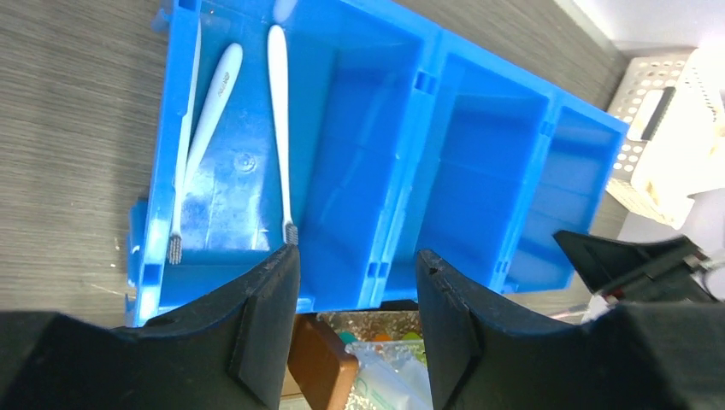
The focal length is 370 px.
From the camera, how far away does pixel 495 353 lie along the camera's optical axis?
5.9 cm

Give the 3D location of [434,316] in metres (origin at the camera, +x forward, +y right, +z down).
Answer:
(0.105, 0.021, 0.031)

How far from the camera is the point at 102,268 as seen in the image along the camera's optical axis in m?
0.274

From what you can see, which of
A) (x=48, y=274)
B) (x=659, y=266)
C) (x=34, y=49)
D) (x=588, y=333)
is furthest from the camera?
(x=659, y=266)

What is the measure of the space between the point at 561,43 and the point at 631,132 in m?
0.183

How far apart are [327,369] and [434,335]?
9.03 inches

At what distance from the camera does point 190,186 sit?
28.5 cm

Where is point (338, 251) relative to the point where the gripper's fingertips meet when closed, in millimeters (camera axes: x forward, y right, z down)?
(155, -17, 18)

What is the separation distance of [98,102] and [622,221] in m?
0.879

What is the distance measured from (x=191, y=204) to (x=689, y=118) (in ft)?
2.327

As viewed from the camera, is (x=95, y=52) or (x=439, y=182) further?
(x=439, y=182)

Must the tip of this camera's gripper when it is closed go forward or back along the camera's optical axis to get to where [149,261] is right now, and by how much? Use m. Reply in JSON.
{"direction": "forward", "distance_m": 0.049}

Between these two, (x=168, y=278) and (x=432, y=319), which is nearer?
(x=432, y=319)

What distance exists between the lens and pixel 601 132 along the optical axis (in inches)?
16.66

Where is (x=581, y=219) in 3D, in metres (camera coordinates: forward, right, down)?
(0.447, 0.268, 0.015)

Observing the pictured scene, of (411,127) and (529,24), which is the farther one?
(529,24)

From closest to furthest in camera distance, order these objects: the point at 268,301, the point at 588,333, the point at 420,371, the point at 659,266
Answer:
1. the point at 588,333
2. the point at 268,301
3. the point at 420,371
4. the point at 659,266

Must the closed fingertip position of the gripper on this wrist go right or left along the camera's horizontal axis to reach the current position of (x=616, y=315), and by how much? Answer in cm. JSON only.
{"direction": "right", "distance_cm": 2.8}

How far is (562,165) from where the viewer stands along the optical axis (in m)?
0.469

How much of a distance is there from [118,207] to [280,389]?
0.223 m

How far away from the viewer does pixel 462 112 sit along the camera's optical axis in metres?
0.402

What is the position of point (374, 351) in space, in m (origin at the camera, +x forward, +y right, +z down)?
(0.324, 0.010, 0.127)

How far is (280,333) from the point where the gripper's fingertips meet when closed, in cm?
4.8

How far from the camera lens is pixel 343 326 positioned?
0.359 metres

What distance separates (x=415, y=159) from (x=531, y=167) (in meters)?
0.150

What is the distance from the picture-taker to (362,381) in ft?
1.046

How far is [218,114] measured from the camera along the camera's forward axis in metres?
0.273
